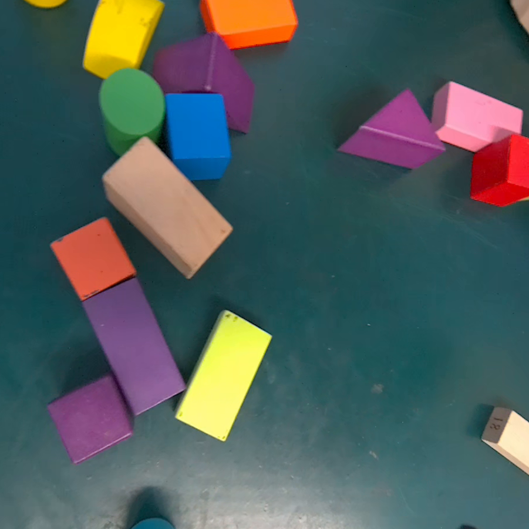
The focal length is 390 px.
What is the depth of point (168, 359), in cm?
20.4
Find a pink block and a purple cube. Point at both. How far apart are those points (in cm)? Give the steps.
Pink block: pixel (475, 120), depth ≈ 25.4 cm
Purple cube: pixel (91, 416), depth ≈ 18.1 cm
Gap in the image plane ≈ 27.2 cm
Depth gap = 25.4 - 18.1 = 7.3 cm
Straight-line distance = sqrt(gap in the image plane^2 + depth gap^2) = sqrt(27.2^2 + 7.3^2) = 28.2 cm
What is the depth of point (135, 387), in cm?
19.9
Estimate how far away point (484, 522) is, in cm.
26.9
